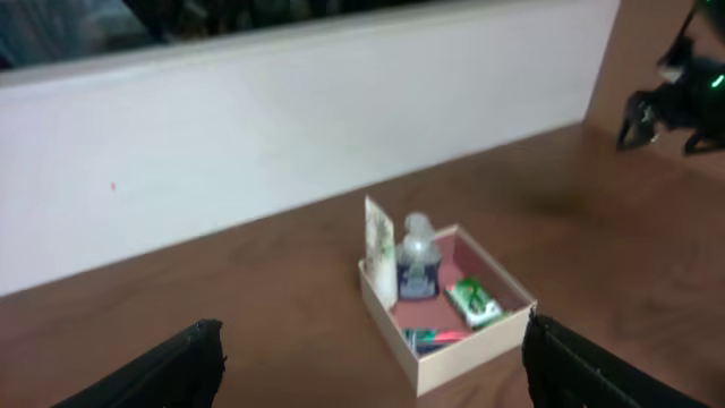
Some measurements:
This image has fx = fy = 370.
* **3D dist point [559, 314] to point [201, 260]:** 26.3 inches.
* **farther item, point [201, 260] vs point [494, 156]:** Point [494, 156].
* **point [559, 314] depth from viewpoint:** 23.2 inches.
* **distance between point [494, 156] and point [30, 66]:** 38.6 inches.
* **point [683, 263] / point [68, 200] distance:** 43.6 inches.
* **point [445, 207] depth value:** 32.4 inches.
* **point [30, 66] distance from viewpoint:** 24.0 inches.
